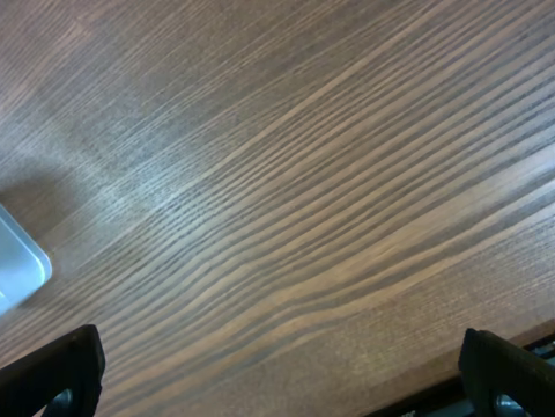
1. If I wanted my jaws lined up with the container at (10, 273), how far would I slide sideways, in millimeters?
236 millimeters to the left.
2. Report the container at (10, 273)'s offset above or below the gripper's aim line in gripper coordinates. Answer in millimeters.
108 millimeters down.
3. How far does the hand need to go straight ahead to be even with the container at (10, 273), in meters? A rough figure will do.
Roughly 0.19 meters.
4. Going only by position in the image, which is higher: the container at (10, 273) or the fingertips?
The container at (10, 273).
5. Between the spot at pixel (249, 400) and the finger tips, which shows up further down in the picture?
The spot at pixel (249, 400).
